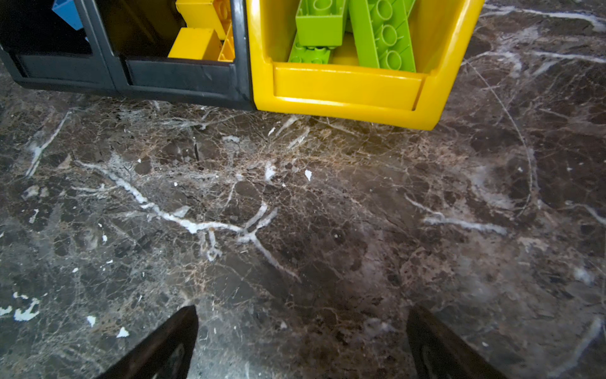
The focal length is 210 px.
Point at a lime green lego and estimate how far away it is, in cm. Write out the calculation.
Position in the image: (379, 17)
Edge pixels: (354, 38), (409, 33)
Apparent size = √((409 − 354)² + (38 − 33)²) = 55 px
True size ≈ 3.8 cm
Depth = focal length × true size ÷ apparent size = 210 × 3.8 ÷ 55 = 14.5 cm
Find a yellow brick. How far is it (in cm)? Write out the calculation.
Position in the image: (196, 44)
Edge pixels: (174, 42), (221, 45)
Apparent size = √((221 − 174)² + (45 − 42)²) = 47 px
True size ≈ 3.7 cm
Depth = focal length × true size ÷ apparent size = 210 × 3.7 ÷ 47 = 16.5 cm
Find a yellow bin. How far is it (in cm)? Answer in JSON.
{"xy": [344, 90], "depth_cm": 13.4}
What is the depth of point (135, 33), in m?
0.169
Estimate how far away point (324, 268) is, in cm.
14.0
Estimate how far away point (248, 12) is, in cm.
12.4
